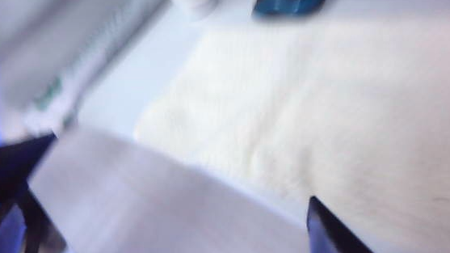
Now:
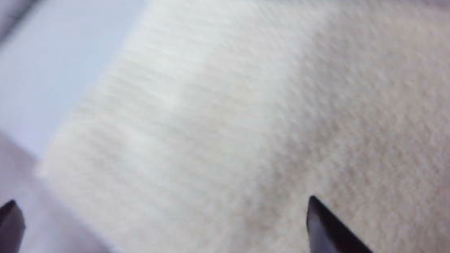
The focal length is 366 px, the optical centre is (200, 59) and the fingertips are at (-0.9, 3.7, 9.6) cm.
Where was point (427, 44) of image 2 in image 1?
[359, 41]
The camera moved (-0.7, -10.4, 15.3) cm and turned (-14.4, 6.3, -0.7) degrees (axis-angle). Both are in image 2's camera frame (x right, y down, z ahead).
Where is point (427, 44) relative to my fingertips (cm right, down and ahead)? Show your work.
Same point in image 1: (359, 41)
Lens distortion: small
Corrected for the turn = (359, 41) rotated by (14.4, -6.3, 0.7) degrees = (320, -50)
Shift in x = 320 - 427 = -107 px
Pixels from centre = 320 - 200 = 120 px
Depth = (focal length · move right - pixels from centre · move ahead) / shift = (366 · (-0.7) - 120 · 15.3) / (-107) = (-256.2 - 1836) / (-107) = -2092.2 / (-107) = 19.6 cm
Right of the camera = (x - centre x) · depth / focal length = (427 - 200) · 19.6 / 366 = 12.2 cm
Down from the camera = (y - centre y) · depth / focal length = (44 - 59) · 19.6 / 366 = -0.8 cm
From the fingertips = (right, down, depth) - fingertips = (12.2, -0.8, 19.6) - (-0.9, 3.7, 9.6) = (13.1, -4.5, 10.0) cm
Between the fingers? no
